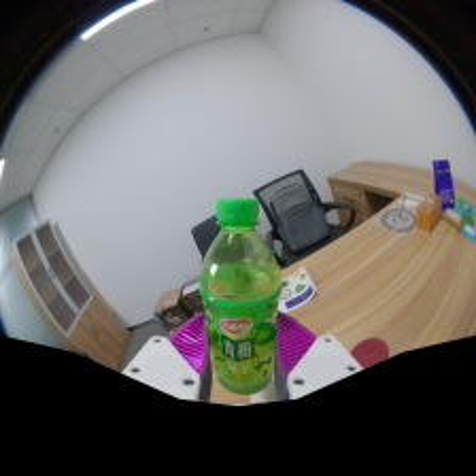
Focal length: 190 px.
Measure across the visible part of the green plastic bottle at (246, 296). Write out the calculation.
Physical span: about 4.2 cm
Edge pixels: (202, 296), (279, 296)
Apparent span = 279 - 202 = 77 px
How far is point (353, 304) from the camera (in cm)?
35.5
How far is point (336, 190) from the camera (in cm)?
122.6
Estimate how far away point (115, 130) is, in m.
1.214
